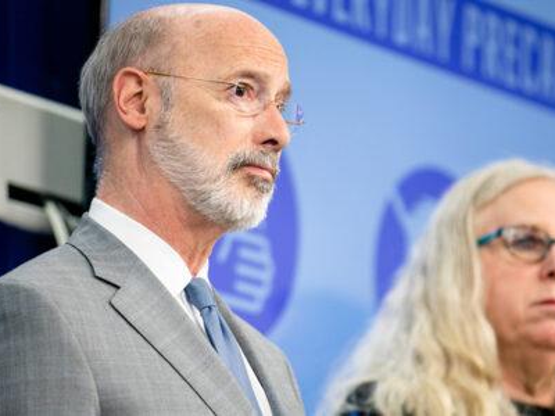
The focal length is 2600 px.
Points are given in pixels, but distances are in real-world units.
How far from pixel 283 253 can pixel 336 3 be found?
0.86 m

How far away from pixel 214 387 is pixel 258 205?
2.32ft

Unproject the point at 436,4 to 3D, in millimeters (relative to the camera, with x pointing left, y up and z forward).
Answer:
(-500, 640, 8172)

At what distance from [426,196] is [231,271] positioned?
1350 millimetres

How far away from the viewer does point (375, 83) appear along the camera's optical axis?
7.62 meters

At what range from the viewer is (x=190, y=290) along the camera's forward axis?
4682 millimetres

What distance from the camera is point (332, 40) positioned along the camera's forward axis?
7364mm

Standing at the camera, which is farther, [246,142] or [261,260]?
[261,260]

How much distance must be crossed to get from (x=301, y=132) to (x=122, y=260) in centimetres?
262

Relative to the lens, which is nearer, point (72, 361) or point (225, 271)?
point (72, 361)

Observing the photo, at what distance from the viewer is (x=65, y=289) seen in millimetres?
4252

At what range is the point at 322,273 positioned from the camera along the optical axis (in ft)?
23.4

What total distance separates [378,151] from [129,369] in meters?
3.52

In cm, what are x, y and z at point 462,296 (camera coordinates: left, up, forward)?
(-51, -24, 719)

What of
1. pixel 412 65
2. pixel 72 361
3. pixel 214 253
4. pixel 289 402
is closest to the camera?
pixel 72 361

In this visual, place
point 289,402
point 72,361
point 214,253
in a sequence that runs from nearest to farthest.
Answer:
point 72,361 < point 289,402 < point 214,253

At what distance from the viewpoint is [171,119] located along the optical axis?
4.96 m

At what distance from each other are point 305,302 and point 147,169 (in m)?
2.17

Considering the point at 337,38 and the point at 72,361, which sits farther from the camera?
the point at 337,38

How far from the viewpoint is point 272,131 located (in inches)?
194

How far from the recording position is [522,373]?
23.6 feet

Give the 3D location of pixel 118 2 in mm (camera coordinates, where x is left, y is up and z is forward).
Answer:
(380, 493, 6219)

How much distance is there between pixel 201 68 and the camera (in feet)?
16.4
